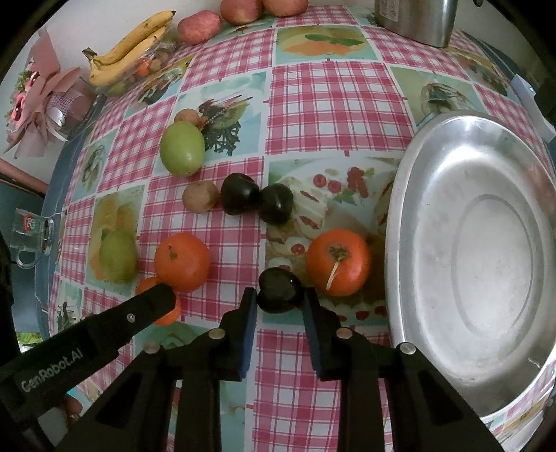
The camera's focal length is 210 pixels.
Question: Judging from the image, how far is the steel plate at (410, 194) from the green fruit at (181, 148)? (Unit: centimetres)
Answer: 15.7

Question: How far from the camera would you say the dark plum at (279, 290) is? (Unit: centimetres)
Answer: 11.4

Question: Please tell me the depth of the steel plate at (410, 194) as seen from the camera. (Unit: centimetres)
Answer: 10.2

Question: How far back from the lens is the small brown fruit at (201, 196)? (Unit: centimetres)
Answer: 13.9

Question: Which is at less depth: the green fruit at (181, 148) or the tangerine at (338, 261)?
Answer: tangerine

